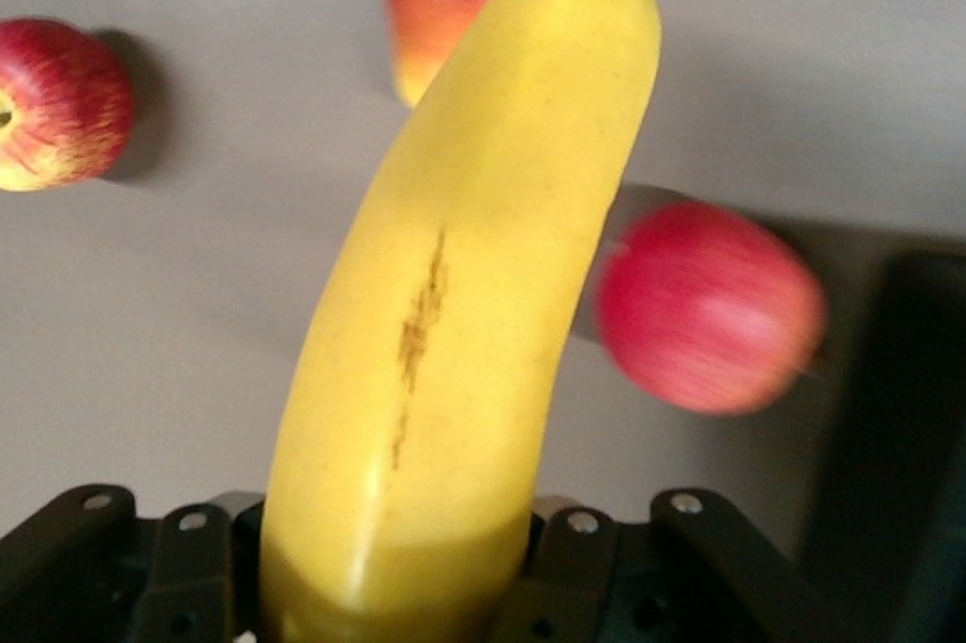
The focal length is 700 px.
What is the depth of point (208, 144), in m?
0.323
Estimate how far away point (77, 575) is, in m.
0.105
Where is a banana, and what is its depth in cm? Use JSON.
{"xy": [411, 432], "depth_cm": 10.2}
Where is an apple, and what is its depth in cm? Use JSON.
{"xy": [33, 97], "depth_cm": 26.3}
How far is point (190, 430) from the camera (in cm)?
37.2
